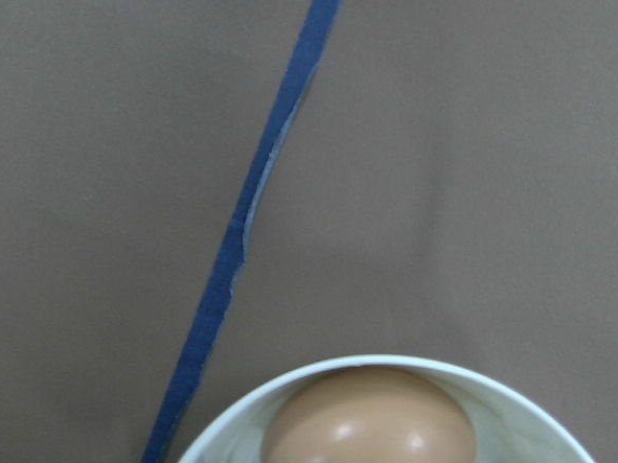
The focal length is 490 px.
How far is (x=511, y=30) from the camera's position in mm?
172

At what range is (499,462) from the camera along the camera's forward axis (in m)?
0.15

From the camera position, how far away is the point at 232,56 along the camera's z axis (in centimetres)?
17.4

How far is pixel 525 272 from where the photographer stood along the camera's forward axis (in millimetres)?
165

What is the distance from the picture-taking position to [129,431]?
0.547ft

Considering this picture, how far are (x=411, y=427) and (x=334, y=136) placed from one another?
0.10m

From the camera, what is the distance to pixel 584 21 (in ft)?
0.56

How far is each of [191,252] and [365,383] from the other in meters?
0.08

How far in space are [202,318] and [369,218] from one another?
0.222ft

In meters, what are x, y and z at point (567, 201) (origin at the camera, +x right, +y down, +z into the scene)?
(0.088, -0.010, 0.167)

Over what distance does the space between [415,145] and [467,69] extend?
0.03 m

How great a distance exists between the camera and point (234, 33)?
17.5 centimetres

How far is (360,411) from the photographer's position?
129 millimetres

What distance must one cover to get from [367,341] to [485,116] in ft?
0.29

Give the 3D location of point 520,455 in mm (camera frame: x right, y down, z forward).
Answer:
(64, 68, 147)

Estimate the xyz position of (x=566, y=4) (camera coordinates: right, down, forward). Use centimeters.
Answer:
(9.0, -8.0, 17.2)

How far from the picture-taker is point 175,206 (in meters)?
0.17

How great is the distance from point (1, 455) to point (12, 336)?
42 millimetres
